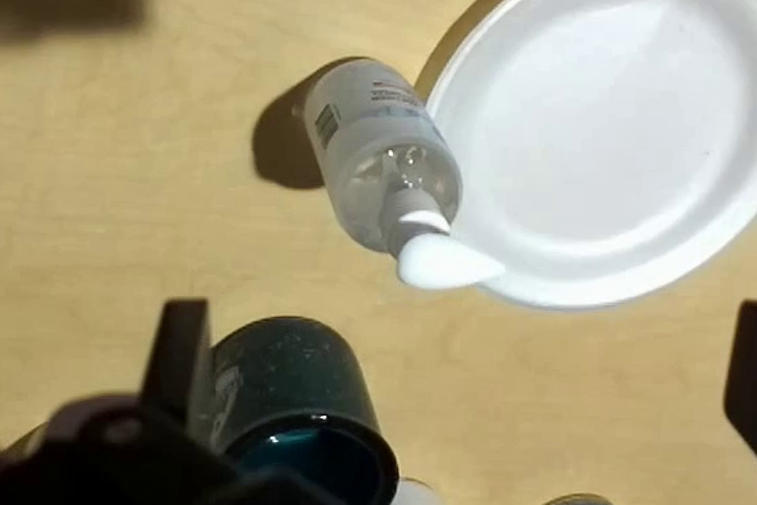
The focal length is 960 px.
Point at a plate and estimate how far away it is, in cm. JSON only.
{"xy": [620, 95], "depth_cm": 52.0}
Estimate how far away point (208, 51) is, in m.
0.476
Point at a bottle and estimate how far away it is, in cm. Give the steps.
Location: (380, 147)
Opposite edges: (334, 208), (451, 154)
Size in the image = √((451 - 334)² + (208 - 154)²) = 129 px
True size ≈ 5.5 cm
Depth = focal length × true size / size in the image = 960 × 5.5 / 129 = 40.9 cm
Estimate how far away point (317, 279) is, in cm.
55.8
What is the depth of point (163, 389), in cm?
12.7
